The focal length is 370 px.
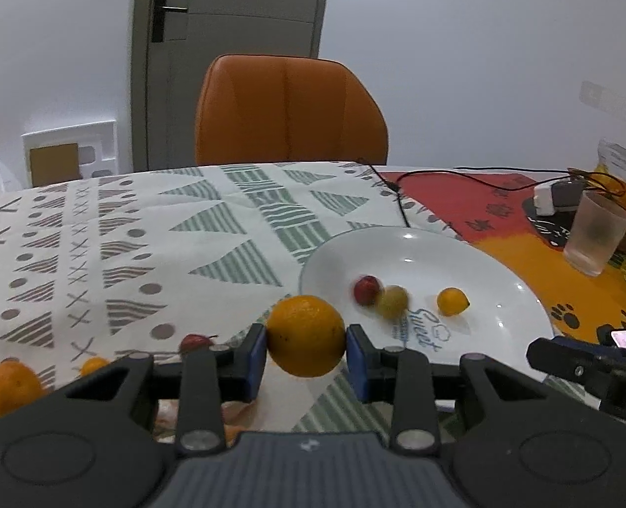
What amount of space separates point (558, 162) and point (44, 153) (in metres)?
1.83

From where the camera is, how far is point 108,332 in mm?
233

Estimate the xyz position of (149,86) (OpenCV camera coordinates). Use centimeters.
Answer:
(-70.8, -72.3, 135.9)

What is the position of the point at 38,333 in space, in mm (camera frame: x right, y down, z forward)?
(-201, 60, 210)

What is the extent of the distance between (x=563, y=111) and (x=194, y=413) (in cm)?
92.6

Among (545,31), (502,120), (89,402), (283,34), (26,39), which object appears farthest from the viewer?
(283,34)

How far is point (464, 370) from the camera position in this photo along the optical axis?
91mm

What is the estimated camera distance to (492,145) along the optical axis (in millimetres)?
889

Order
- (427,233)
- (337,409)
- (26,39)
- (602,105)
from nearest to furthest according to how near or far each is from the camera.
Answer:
(337,409) < (427,233) < (602,105) < (26,39)

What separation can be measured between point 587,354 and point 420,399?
0.13m

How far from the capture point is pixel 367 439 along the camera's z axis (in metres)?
0.06

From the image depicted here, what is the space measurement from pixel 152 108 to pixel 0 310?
145.8 centimetres

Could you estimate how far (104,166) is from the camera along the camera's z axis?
1.42 metres

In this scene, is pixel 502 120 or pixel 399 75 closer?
pixel 502 120

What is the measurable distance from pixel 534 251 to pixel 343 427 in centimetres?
39.0

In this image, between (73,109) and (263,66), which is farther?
(73,109)

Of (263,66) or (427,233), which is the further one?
(263,66)

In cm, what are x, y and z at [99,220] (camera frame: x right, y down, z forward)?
(-23.1, -3.6, 34.9)

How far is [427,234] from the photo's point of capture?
0.34 meters

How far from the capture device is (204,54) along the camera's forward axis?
1389mm

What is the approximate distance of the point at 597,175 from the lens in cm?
53.5

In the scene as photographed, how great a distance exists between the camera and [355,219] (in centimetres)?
41.9

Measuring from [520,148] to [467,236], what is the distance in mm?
550
